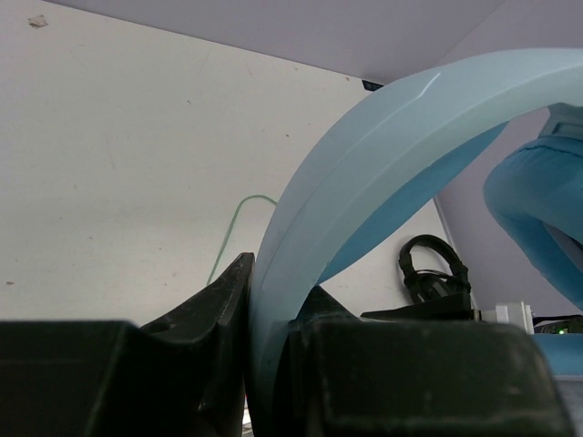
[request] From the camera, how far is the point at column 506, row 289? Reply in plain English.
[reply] The depth of the point at column 506, row 289 is 80.3cm.
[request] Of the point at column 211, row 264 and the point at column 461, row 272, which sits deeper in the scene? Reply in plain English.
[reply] As for the point at column 211, row 264 and the point at column 461, row 272, the farther away is the point at column 461, row 272.
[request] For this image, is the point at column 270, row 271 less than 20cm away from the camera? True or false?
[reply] True.
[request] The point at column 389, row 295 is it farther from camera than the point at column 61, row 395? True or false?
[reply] True.
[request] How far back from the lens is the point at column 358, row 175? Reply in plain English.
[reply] As far as I can tell, the point at column 358, row 175 is 7.6cm from the camera.
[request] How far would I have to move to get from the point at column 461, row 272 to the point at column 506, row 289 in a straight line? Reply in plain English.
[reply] The actual distance between the point at column 461, row 272 and the point at column 506, row 289 is close to 13.1cm.
